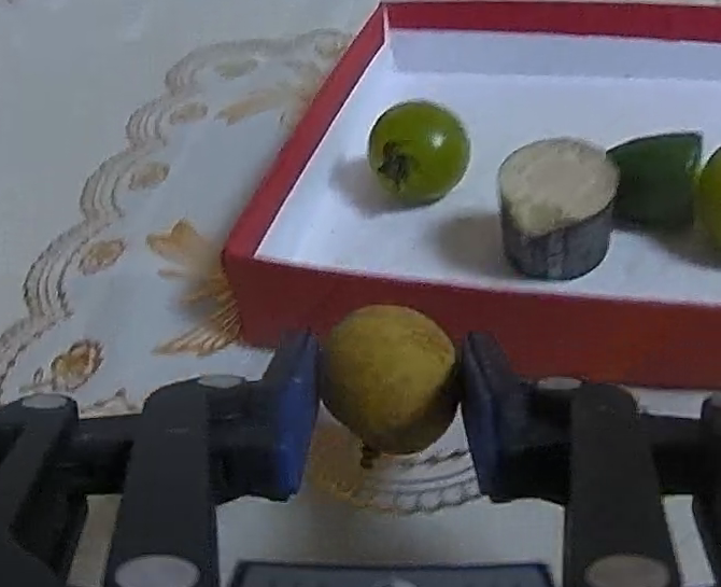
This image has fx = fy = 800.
**Question:** For this image, is the camera closer to pixel (651, 178) or not, when compared with pixel (493, 119)?
A. No
B. Yes
**Answer:** B.

**Question:** Looking at this photo, is pixel (693, 377) or pixel (107, 197) farther from where the picture was taken?
A. pixel (107, 197)
B. pixel (693, 377)
**Answer:** A.

**Question:** How far does pixel (541, 42) lie from the point of view of this shot?
A. 8.2 in
B. 13.1 in
C. 5.1 in
D. 20.9 in
**Answer:** B.

**Question:** Which has the lower depth value, pixel (635, 172) or pixel (527, 4)?
A. pixel (527, 4)
B. pixel (635, 172)
**Answer:** B.

**Question:** Give me the direct distance from pixel (107, 197) to pixel (541, 42).
A. 7.7 in
B. 16.2 in
**Answer:** A.

**Question:** Could you tell me how far apart pixel (651, 178) and pixel (493, 119) really are?
A. 1.7 in
B. 3.7 in
**Answer:** B.

